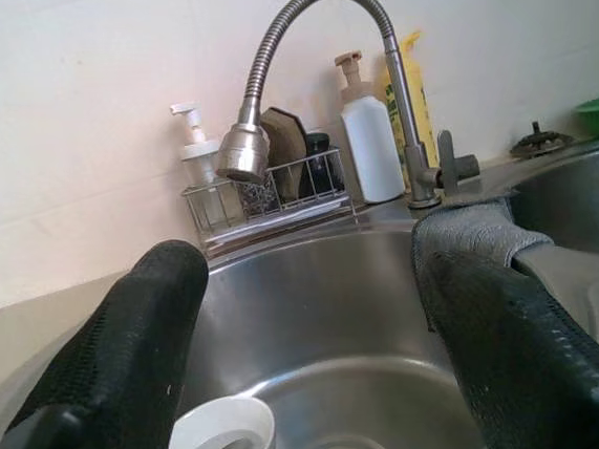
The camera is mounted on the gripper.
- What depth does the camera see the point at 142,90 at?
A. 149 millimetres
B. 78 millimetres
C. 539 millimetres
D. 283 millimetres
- C
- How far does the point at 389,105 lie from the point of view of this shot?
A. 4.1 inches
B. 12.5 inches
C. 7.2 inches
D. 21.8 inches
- D
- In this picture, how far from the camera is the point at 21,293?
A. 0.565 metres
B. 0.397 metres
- A
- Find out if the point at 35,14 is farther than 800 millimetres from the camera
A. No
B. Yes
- A
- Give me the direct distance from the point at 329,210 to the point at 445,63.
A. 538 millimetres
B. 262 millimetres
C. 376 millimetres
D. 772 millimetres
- B
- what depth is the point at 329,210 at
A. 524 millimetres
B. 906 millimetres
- A
